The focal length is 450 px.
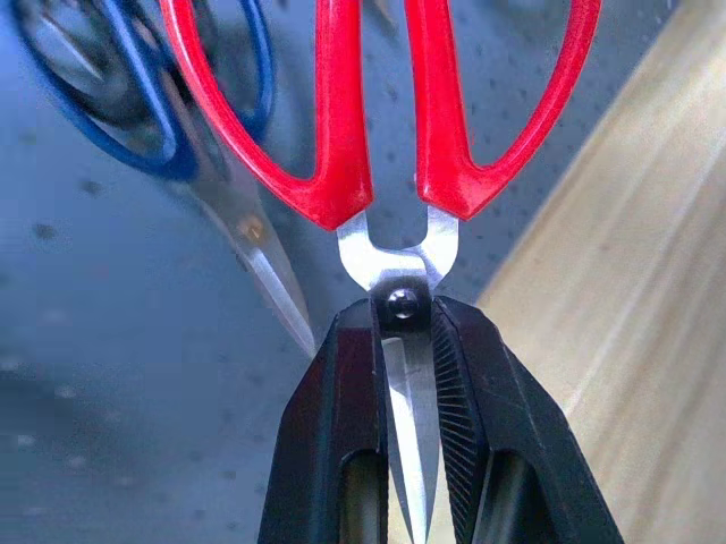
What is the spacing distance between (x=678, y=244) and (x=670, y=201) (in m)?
0.04

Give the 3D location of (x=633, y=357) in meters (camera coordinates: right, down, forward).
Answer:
(0.151, 0.045, 0.243)

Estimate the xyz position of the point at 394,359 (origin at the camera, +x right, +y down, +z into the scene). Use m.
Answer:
(0.008, 0.019, 0.100)

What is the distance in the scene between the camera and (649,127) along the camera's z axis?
340 millimetres

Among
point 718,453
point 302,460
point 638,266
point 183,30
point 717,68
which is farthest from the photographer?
point 717,68

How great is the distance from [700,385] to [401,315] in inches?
7.93

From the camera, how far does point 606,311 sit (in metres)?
0.27

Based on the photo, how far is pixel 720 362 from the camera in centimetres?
21.7

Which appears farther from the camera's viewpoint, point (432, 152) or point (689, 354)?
point (689, 354)

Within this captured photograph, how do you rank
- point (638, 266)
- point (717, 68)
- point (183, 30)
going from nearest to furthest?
point (183, 30) → point (638, 266) → point (717, 68)

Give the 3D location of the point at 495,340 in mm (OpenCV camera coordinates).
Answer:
(24, 11, 78)

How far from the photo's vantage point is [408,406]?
0.332 feet

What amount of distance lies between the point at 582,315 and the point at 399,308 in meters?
0.22

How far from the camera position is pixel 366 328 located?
0.08 meters

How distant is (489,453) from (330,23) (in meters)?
0.08

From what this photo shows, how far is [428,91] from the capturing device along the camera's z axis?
89 millimetres

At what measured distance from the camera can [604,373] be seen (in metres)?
0.25

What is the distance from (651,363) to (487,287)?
126 mm

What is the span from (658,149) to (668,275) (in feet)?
0.39

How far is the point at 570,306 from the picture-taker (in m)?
0.29

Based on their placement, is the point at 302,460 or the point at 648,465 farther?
the point at 648,465

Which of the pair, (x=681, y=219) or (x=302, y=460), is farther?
(x=681, y=219)

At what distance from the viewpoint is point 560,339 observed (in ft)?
0.91
